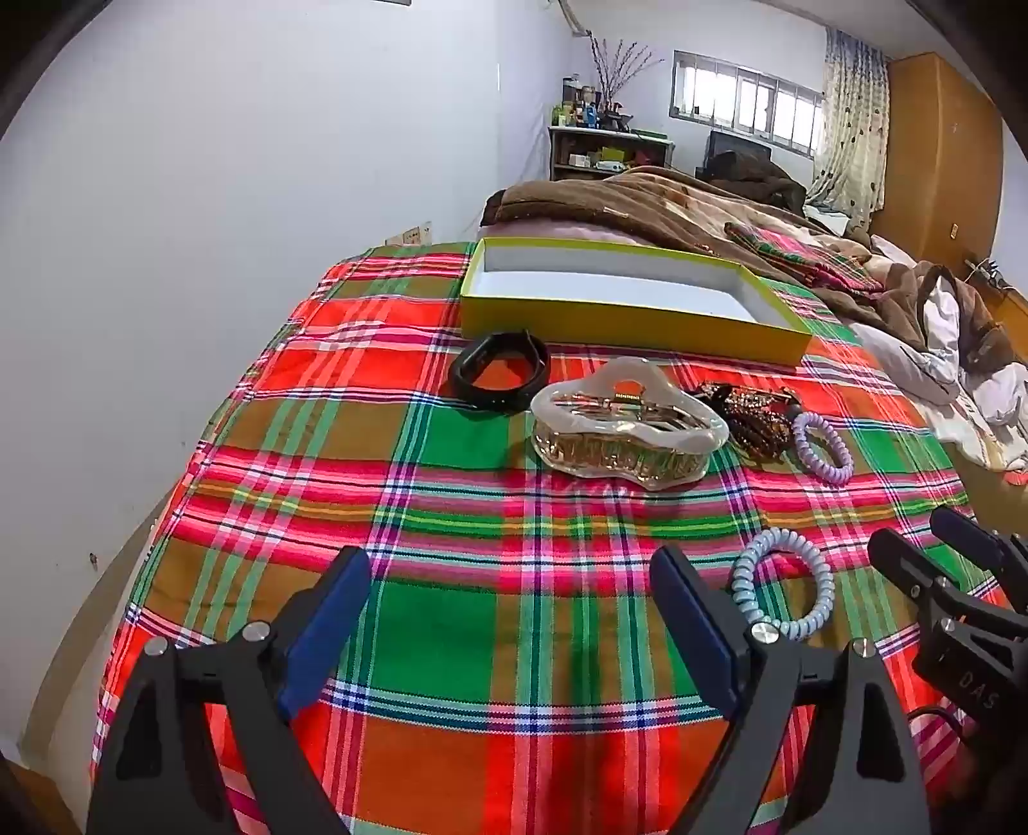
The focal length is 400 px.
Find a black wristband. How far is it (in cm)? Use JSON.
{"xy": [473, 360], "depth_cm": 23.3}
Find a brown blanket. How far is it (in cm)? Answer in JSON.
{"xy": [665, 207], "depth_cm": 68.5}
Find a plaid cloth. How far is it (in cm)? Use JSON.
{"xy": [512, 685], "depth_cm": 11.6}
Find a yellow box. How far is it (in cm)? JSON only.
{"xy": [698, 317], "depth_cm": 24.3}
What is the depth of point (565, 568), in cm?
14.9
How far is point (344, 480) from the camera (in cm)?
18.1
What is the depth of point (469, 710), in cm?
11.0
